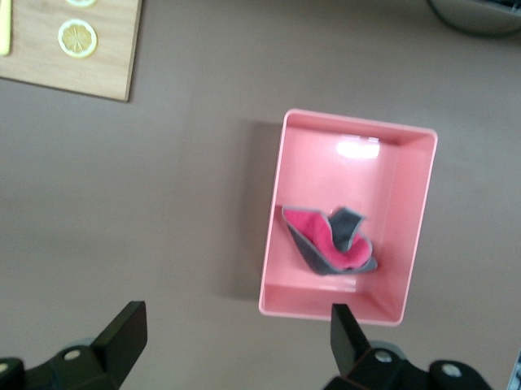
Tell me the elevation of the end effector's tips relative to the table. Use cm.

41.6 centimetres

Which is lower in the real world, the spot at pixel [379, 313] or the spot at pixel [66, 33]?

the spot at pixel [66, 33]

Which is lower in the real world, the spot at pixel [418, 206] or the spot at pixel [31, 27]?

the spot at pixel [31, 27]

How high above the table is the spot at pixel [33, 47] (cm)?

1.5 centimetres

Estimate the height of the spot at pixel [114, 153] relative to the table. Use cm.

0.0 centimetres

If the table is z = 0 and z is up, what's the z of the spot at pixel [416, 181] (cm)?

7.1 centimetres

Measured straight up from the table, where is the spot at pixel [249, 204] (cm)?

0.0 centimetres

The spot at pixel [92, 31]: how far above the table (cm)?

1.6 centimetres

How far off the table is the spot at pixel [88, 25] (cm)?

1.6 centimetres

